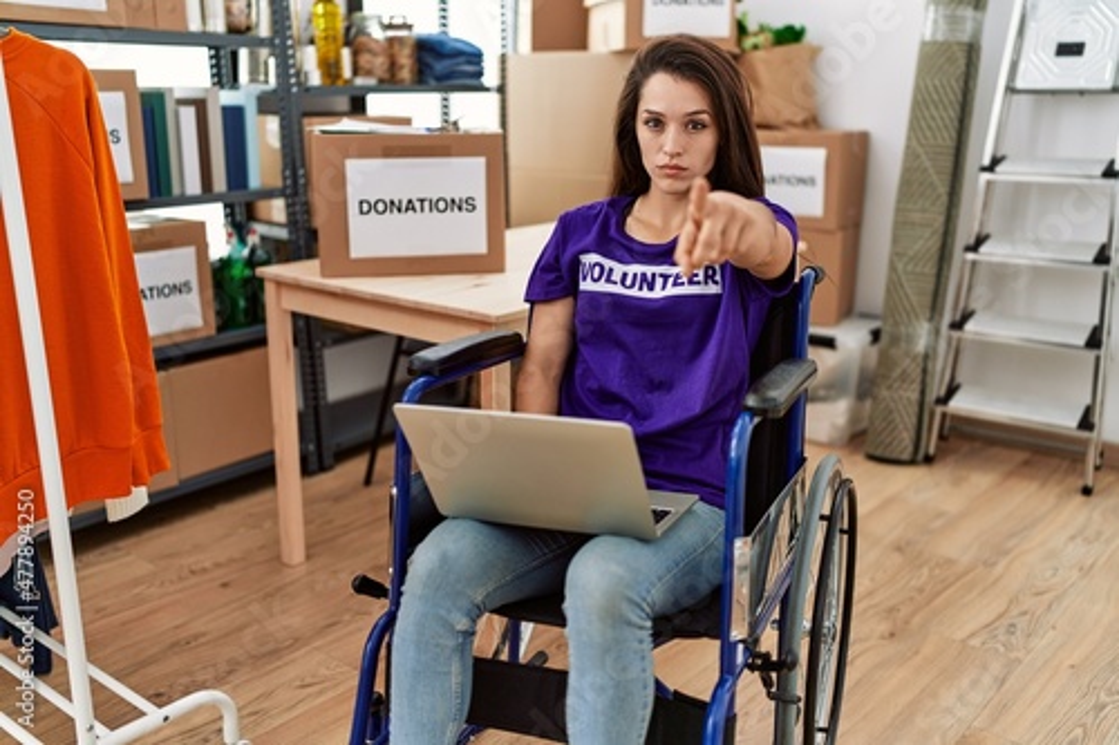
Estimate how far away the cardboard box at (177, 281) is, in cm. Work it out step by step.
Endpoints: (164, 218), (181, 342)
Physical size ≈ 29.9 cm
Size in the image = sqrt((181 - 164)^2 + (342 - 218)^2) = 125 px
Focal length ≈ 1090 px
Distance from the camera = focal length * physical size / size in the image = 1090 * 29.9 / 125 = 260.7 cm
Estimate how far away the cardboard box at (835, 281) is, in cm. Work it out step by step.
Endpoints: (829, 230), (833, 325)
Physical size ≈ 29.3 cm
Size in the image = sqrt((833 - 829)^2 + (325 - 230)^2) = 95 px
Distance from the camera = focal length * physical size / size in the image = 1090 * 29.3 / 95 = 336.2 cm
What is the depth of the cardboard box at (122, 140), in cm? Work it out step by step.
Endpoints: (111, 69), (145, 199)
Physical size ≈ 30.0 cm
Size in the image = sqrt((145 - 111)^2 + (199 - 69)^2) = 134 px
Distance from the camera = focal length * physical size / size in the image = 1090 * 30.0 / 134 = 244.0 cm
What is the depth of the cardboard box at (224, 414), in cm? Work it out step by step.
Endpoints: (169, 424), (270, 399)
Physical size ≈ 26.6 cm
Size in the image = sqrt((270 - 169)^2 + (424 - 399)^2) = 104 px
Distance from the camera = focal length * physical size / size in the image = 1090 * 26.6 / 104 = 278.8 cm
